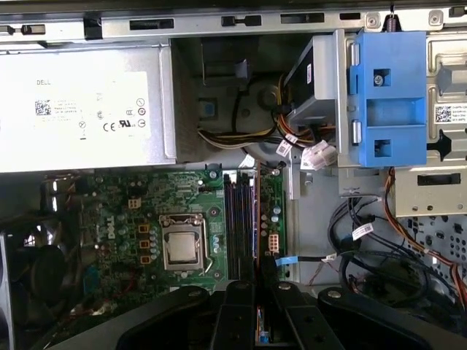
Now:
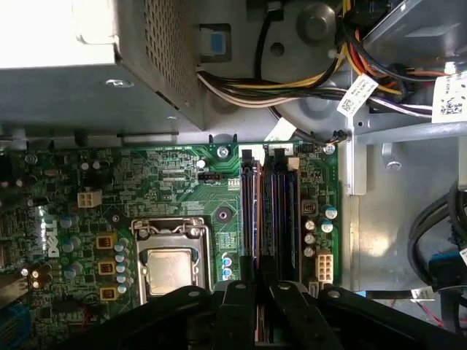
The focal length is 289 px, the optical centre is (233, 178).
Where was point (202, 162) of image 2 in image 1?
[201, 181]
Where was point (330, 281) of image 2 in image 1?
[277, 250]
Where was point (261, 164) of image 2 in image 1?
[235, 182]
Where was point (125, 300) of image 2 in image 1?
[155, 264]
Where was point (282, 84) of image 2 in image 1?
[248, 134]
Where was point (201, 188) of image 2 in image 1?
[200, 196]
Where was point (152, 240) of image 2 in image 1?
[171, 227]
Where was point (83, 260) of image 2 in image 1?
[129, 240]
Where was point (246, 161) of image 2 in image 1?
[226, 180]
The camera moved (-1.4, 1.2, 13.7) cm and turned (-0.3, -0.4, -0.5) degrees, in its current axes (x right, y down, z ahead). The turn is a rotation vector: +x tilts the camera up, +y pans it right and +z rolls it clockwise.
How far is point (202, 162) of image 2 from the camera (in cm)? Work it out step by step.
In image 1: (201, 181)
Lens distortion: small
Without the rotation = (201, 181) rotated by (0.3, 0.4, 0.5) degrees = (203, 179)
Disparity in y = 179 - 162 = 17 px
Pixels from centre = 179 - 178 = 1 px
Depth = (focal length × move down - pixels from centre × move ahead) / disparity = (289 × 1.2 - 1 × 13.7) / 17 = (346.8 - 13.7) / 17 = 333.1 / 17 = 19.6 cm
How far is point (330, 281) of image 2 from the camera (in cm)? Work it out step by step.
In image 1: (277, 250)
Lens distortion: small
Without the rotation = (277, 250) rotated by (0.3, 0.4, 0.5) degrees = (278, 249)
Disparity in x = 278 - 330 = -52 px
Pixels from centre = 278 - 233 = 45 px
Depth = (focal length × move right - pixels from centre × move ahead) / disparity = (289 × (-1.4) - 45 × 13.7) / (-52) = (-404.6 - 616.5) / (-52) = -1021.1 / (-52) = 19.6 cm
